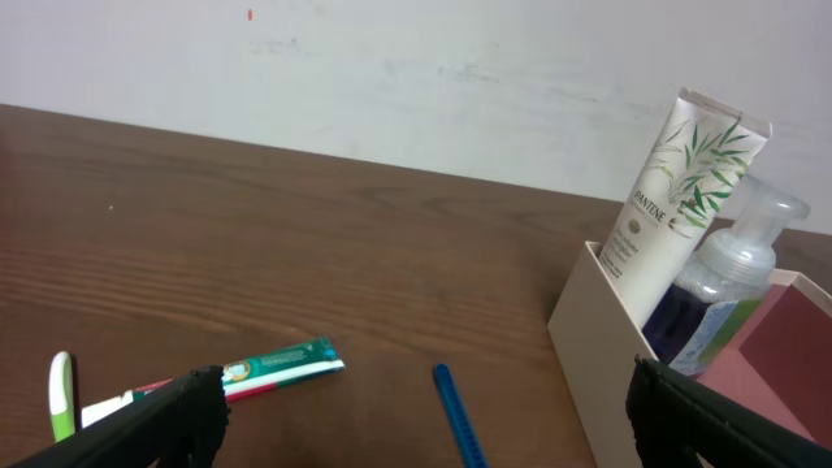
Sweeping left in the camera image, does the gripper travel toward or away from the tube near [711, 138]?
Away from.

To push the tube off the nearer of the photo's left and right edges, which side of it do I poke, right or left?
Left.

